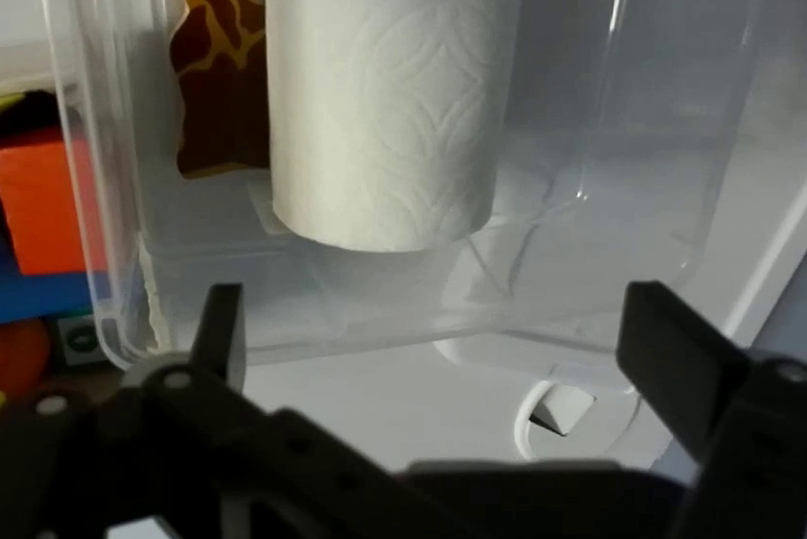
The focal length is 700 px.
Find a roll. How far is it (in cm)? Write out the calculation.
Location: (393, 65)
Edge pixels: (268, 62), (511, 62)
Size in pixels = 511 − 268 = 243 px
Real size ≈ 7.6 cm
Distance = focal length × real size / size in pixels = 700 × 7.6 / 243 = 21.9 cm
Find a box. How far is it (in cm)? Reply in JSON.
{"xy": [557, 112], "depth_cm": 32.8}
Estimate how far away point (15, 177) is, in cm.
20.3
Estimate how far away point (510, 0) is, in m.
0.208
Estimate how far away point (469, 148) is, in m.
0.220
